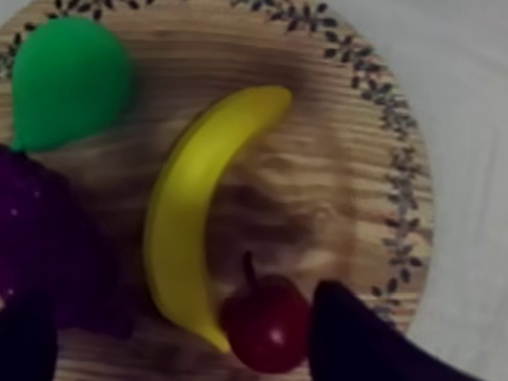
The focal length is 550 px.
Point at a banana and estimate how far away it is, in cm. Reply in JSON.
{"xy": [249, 110], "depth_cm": 28.3}
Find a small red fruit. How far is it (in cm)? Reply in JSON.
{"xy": [264, 312], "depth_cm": 27.5}
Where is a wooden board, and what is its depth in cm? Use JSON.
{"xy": [323, 194], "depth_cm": 30.9}
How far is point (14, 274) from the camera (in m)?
0.268
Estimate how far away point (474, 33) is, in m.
0.313
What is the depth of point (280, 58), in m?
0.307
